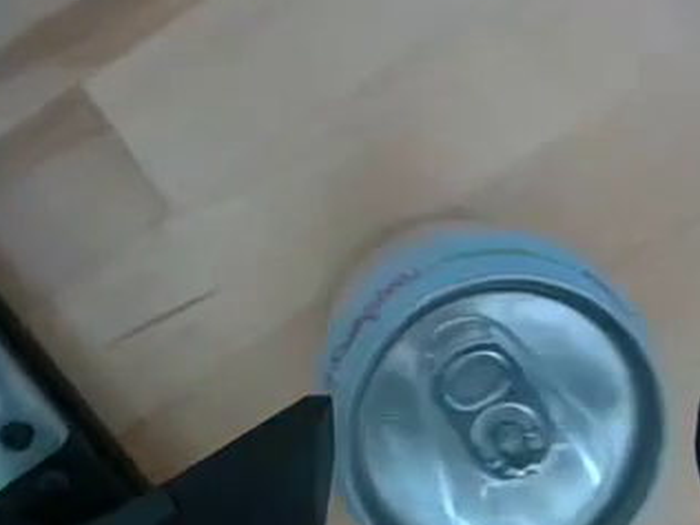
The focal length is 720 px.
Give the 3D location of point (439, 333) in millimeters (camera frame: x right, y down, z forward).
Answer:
(19, 15, 152)

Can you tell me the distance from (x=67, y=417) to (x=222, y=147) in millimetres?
90

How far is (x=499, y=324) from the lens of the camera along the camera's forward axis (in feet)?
0.50

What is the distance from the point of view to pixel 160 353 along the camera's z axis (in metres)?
0.23

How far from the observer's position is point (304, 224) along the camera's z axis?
0.23 meters

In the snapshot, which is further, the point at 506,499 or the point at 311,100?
the point at 311,100

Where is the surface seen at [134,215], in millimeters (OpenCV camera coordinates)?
(-64, -14, 225)

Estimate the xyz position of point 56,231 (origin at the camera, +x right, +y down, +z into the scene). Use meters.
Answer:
(-0.086, -0.009, 0.225)

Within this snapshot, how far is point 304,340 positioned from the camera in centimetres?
23.0

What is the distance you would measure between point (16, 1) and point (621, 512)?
8.31 inches

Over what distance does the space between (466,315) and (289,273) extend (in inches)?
3.47

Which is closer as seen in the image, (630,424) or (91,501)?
(630,424)

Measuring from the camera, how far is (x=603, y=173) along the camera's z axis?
0.23 meters

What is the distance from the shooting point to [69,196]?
0.22m

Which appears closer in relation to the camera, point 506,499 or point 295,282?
point 506,499

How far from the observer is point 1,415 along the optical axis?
0.21 meters

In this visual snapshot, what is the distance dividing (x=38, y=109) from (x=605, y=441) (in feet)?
0.60

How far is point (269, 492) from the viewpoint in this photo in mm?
78

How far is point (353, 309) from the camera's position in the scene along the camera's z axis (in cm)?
22.8

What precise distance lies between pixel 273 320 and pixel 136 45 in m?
0.09

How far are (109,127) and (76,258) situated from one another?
0.04 m
